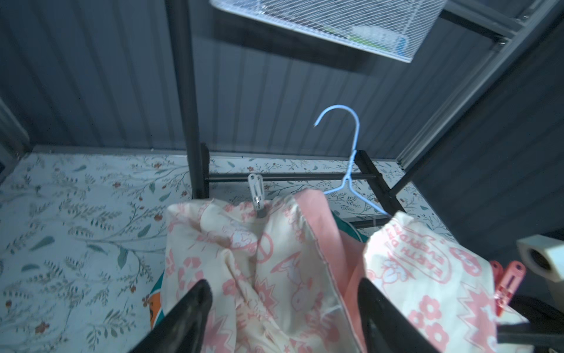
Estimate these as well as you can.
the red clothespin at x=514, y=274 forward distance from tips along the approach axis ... 3.0 inches.
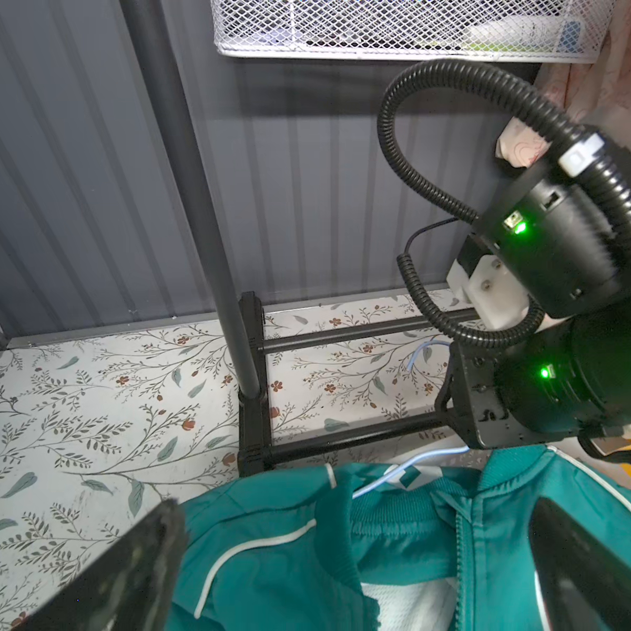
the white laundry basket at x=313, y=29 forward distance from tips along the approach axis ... 12.3 inches.
